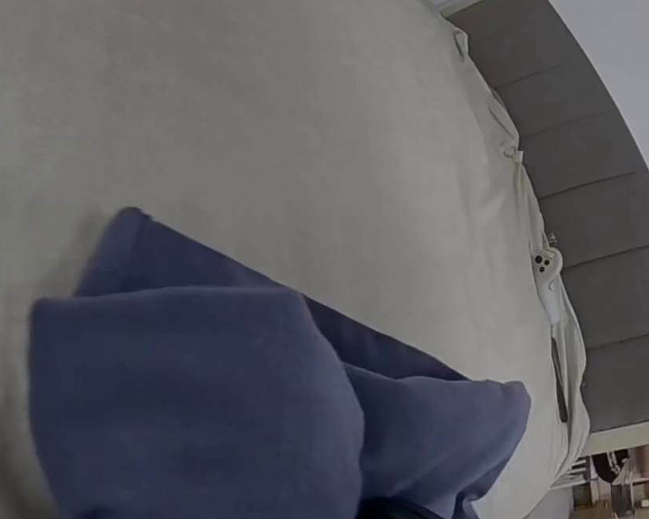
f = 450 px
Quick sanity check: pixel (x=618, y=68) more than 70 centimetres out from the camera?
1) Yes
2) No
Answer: 1) Yes
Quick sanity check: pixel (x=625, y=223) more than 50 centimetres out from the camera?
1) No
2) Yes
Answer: 2) Yes
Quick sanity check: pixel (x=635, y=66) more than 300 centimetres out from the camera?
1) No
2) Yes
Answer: 1) No
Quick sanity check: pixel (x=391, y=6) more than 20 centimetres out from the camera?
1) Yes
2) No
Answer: 1) Yes
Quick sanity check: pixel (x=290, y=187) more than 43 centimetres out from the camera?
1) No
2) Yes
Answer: 1) No
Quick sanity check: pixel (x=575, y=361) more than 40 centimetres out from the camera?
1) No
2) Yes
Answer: 2) Yes
